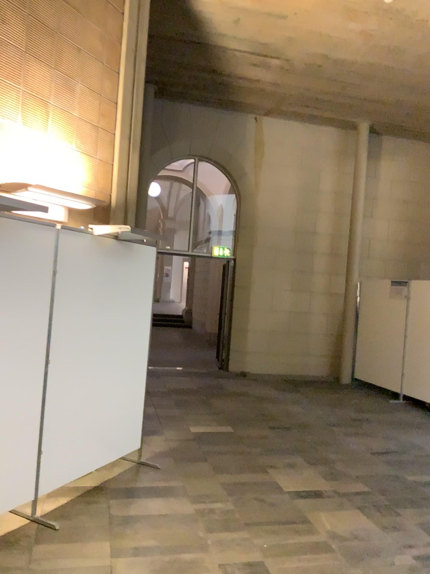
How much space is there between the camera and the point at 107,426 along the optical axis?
12.5 ft

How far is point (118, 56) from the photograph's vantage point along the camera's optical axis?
397 centimetres

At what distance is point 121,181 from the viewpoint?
13.3ft

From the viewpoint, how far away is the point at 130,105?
13.2 ft

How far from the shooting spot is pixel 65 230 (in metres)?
3.24

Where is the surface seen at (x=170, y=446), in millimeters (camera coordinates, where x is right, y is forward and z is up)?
(-419, 4523, -1575)

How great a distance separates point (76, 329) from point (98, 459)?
111 centimetres

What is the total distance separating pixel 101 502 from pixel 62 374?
0.97 metres

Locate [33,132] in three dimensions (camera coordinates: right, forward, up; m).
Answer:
(-1.23, 3.22, 1.01)

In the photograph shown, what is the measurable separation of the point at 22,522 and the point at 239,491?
158 cm

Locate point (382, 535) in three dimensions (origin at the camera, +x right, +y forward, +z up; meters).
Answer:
(1.15, 3.22, -1.73)

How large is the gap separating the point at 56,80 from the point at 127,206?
3.79 ft

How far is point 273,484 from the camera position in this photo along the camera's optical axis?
3.88 meters

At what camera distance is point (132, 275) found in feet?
12.8

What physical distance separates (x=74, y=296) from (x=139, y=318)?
79 cm

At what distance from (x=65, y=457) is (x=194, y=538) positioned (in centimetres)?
107

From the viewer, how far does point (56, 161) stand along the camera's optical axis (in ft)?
11.1

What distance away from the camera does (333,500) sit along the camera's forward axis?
3680 millimetres
